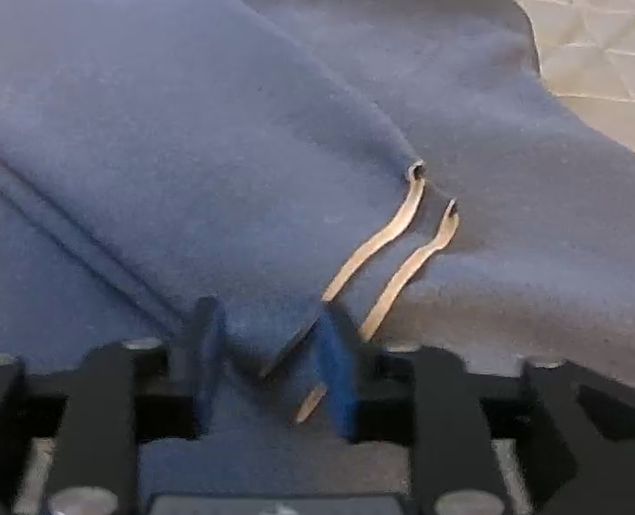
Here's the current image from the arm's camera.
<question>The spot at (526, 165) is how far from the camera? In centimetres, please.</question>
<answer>21.0 cm</answer>
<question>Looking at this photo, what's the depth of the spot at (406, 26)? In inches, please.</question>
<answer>10.0 in</answer>
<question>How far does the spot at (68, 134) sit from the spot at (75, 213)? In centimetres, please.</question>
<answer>3.3 cm</answer>
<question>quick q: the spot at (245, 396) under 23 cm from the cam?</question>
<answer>Yes</answer>
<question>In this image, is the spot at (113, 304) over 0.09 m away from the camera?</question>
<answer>Yes</answer>
